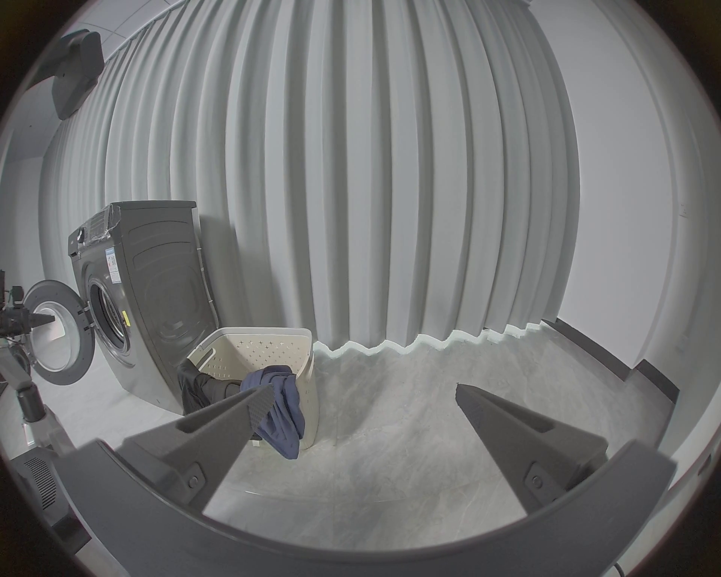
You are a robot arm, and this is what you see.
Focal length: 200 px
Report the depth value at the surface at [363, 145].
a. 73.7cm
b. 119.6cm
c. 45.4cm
a.
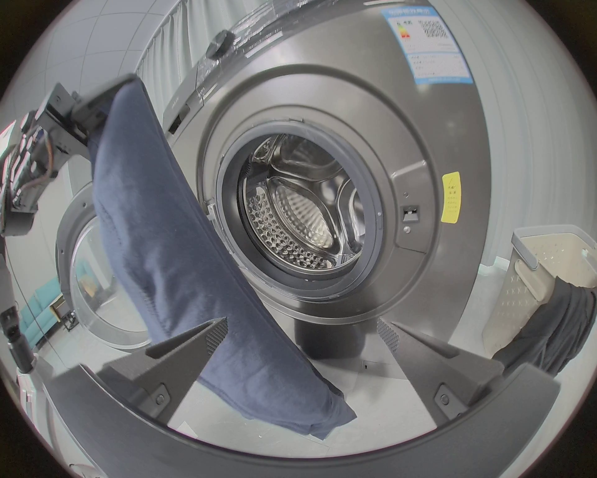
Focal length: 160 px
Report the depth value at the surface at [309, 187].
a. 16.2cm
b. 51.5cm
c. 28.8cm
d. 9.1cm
b.
